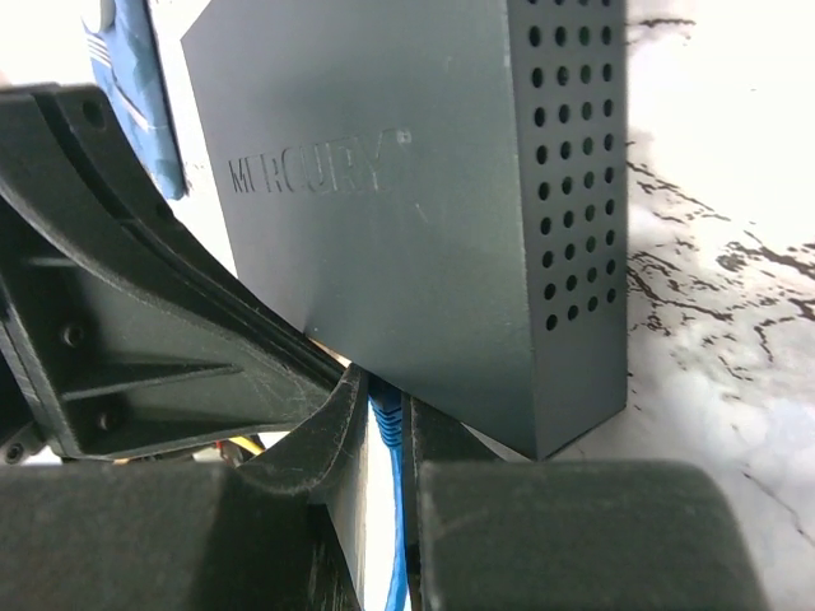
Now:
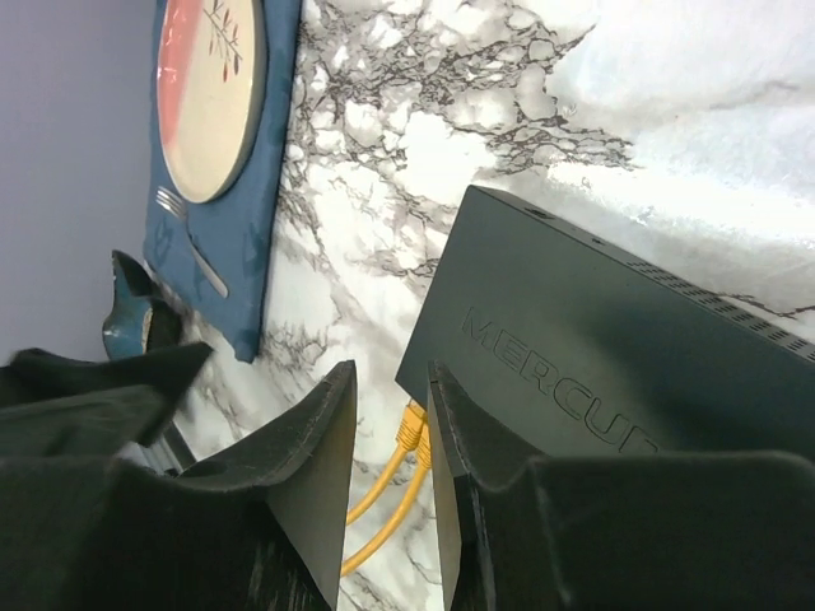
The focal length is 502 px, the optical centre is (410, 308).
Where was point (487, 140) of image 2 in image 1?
out of view
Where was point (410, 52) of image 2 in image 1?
out of view
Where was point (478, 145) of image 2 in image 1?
out of view
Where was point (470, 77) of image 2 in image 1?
out of view
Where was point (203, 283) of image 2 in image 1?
[135, 128]
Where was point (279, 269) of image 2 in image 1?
[167, 72]
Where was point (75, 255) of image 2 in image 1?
hidden
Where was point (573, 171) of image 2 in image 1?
out of view
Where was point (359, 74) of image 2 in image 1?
out of view
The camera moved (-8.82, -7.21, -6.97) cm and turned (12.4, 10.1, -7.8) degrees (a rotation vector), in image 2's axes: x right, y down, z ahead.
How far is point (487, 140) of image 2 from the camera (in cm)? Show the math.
In image 1: out of view, so can't triangulate
Depth by eye ≈ 22.6 cm
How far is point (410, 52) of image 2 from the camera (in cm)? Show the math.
In image 1: out of view, so can't triangulate
Depth by eye ≈ 25.8 cm
